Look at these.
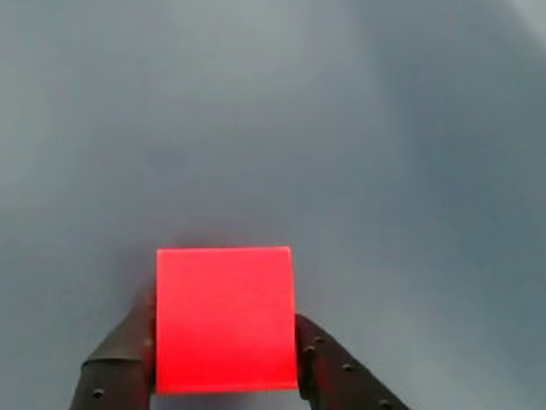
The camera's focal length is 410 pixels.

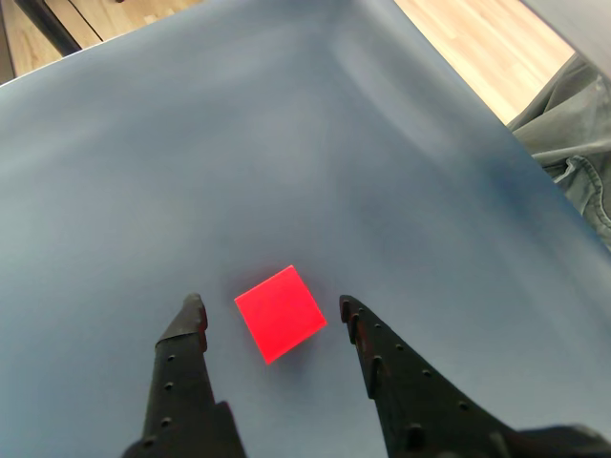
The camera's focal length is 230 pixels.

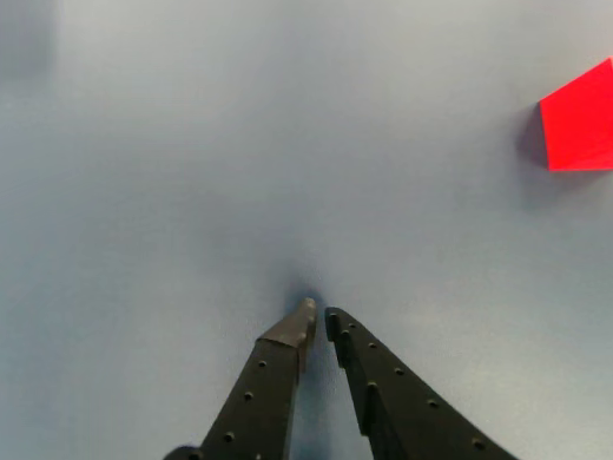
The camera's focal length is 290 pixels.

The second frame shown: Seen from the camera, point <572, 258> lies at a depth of 16.6 cm.
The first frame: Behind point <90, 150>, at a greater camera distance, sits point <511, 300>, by 3.7 cm.
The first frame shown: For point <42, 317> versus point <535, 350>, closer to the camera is point <42, 317>.
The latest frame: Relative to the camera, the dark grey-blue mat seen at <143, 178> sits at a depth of 15.2 cm.
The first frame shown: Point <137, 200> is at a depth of 14.2 cm.
